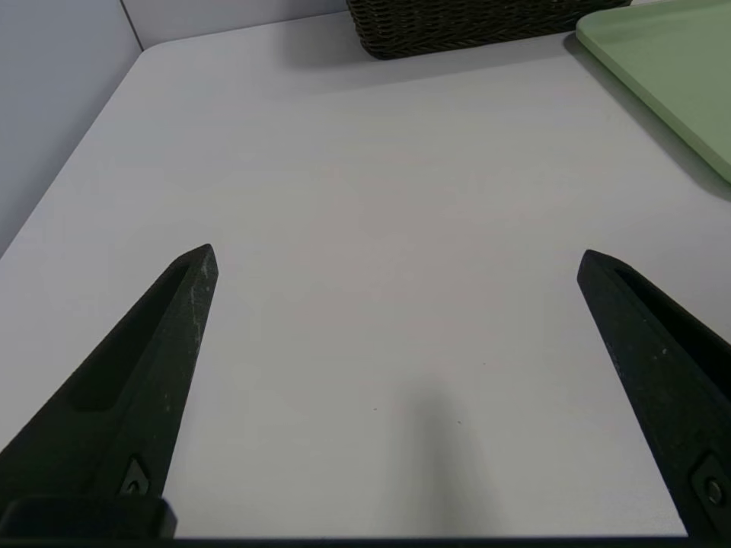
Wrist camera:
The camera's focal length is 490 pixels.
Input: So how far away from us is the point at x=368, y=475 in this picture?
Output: Looking through the camera, the point at x=368, y=475 is about 7.1 inches away.
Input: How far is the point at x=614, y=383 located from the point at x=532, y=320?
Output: The distance of the point at x=614, y=383 from the point at x=532, y=320 is about 1.6 inches.
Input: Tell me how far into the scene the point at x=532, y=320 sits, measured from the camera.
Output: By my estimate, the point at x=532, y=320 is 8.6 inches from the camera.
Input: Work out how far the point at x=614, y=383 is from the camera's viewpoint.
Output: The distance from the camera to the point at x=614, y=383 is 7.6 inches.
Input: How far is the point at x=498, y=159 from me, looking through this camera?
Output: From where the picture was taken, the point at x=498, y=159 is about 12.3 inches away.
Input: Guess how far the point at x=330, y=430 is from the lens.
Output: Measured from the camera, the point at x=330, y=430 is 7.6 inches away.
